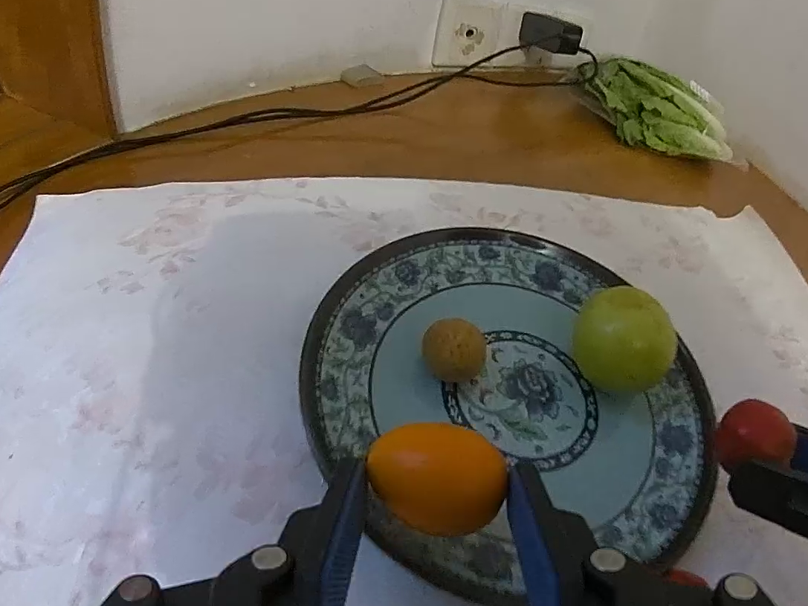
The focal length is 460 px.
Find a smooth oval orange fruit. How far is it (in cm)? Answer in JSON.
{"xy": [436, 477], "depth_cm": 10.9}
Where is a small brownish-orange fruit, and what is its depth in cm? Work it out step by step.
Location: (453, 349)
Endpoints: (421, 350), (487, 350)
Span in the image = 487 - 421 = 66 px
Real span ~ 2.4 cm
Depth = focal length * real span / span in the image = 460 * 2.4 / 66 = 16.7 cm
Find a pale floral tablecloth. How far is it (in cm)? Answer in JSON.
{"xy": [103, 413], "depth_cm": 14.4}
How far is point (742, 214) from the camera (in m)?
0.353
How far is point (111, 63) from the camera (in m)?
0.233
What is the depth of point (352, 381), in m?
0.166
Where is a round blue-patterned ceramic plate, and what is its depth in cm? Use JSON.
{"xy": [646, 494], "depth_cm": 16.0}
